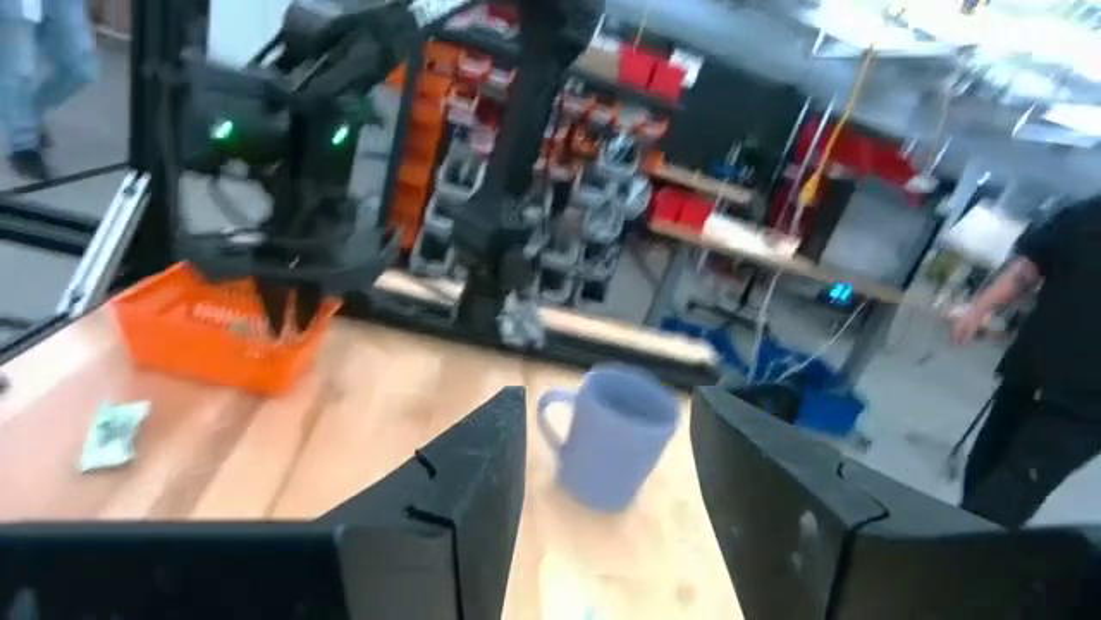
Horizontal move in the image needed to bring the blue cup to the orange basket at pixel column 196, row 334: left.
Looking at the image, the orange basket at pixel column 196, row 334 is positioned relative to the blue cup in this vertical direction: up.
